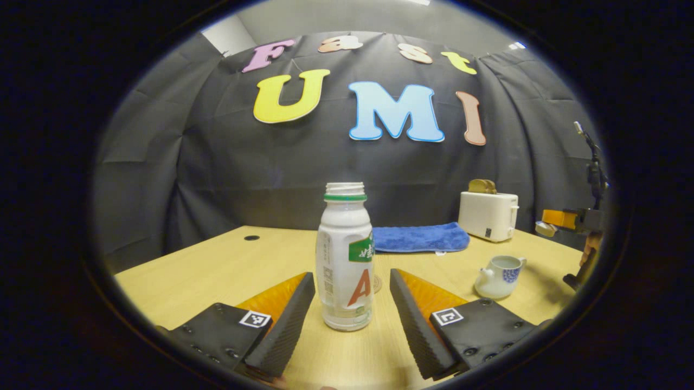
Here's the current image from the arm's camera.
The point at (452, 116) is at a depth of 57.0 cm.
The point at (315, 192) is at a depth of 62.6 cm.
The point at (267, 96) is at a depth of 60.4 cm.
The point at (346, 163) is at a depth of 60.6 cm.
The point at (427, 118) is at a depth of 56.4 cm.
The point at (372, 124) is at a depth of 57.8 cm.
